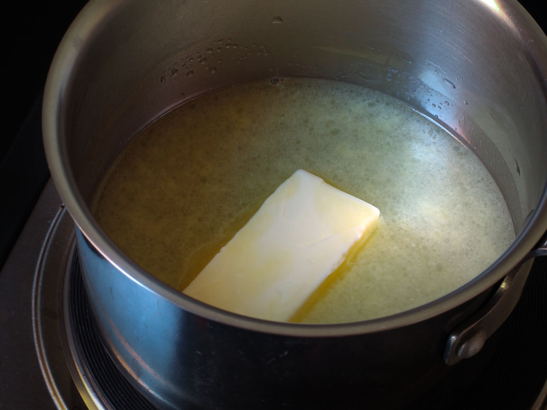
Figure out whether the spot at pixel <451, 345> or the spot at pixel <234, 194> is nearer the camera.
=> the spot at pixel <451, 345>
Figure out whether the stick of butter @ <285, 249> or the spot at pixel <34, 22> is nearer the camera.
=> the stick of butter @ <285, 249>
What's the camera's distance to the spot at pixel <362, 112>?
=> 0.626 metres
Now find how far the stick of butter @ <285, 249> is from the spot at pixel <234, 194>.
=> 0.051 metres
